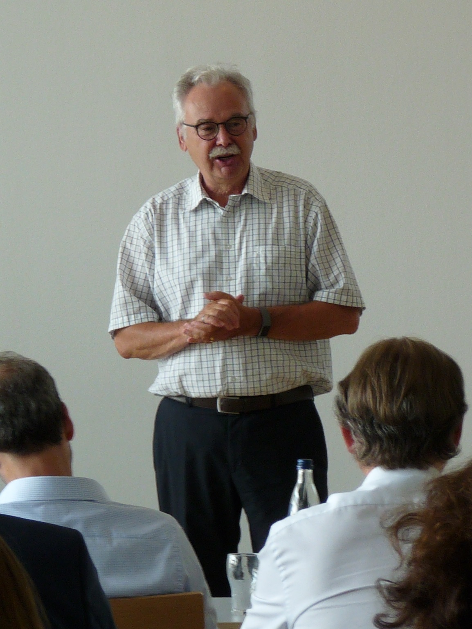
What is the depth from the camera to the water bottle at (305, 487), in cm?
537.2
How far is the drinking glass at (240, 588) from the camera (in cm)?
521.8
